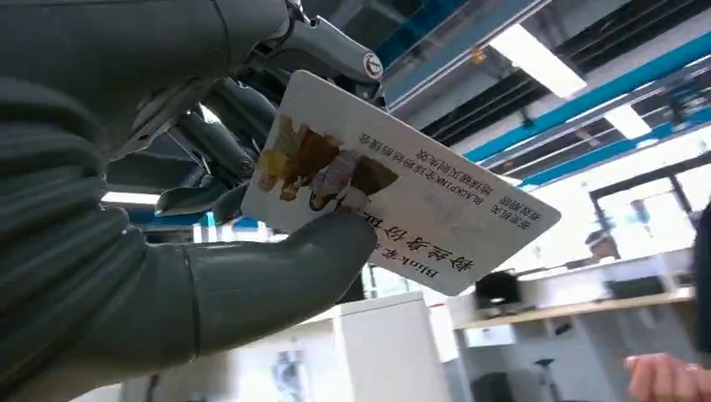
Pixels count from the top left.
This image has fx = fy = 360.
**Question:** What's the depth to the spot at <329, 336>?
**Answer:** 80.8 cm

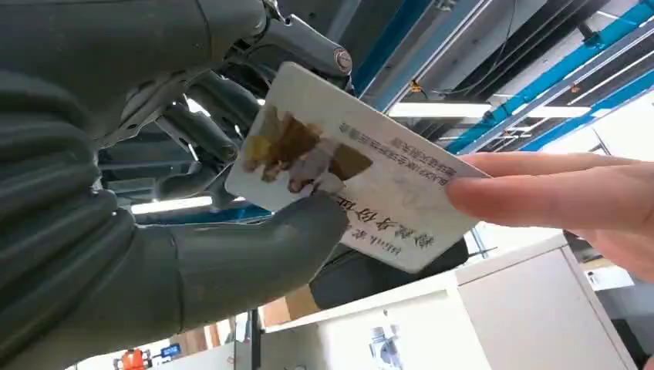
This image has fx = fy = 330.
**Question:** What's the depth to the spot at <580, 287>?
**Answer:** 38.2 cm

